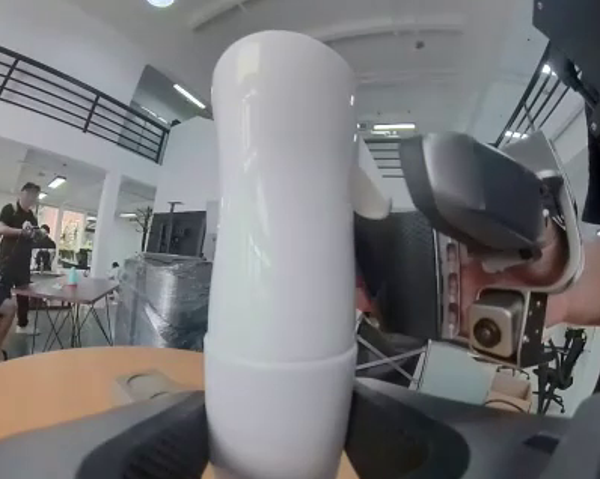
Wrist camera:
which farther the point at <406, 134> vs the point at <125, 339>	the point at <406, 134>
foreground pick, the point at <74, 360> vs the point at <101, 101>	the point at <74, 360>
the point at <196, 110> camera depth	7.69 metres
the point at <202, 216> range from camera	3.68 metres
